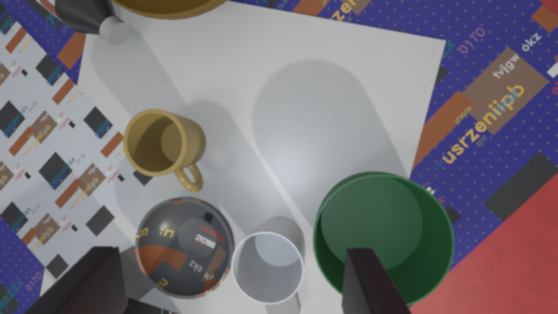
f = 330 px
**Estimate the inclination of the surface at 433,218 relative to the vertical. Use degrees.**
4

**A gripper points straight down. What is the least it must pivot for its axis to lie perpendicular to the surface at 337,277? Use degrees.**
88

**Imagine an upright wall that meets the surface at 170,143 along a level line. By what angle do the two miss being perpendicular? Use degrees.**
0

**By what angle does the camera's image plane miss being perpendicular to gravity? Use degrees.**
9

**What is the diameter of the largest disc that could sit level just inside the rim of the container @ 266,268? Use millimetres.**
67

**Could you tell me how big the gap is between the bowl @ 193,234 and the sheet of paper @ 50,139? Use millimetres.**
47

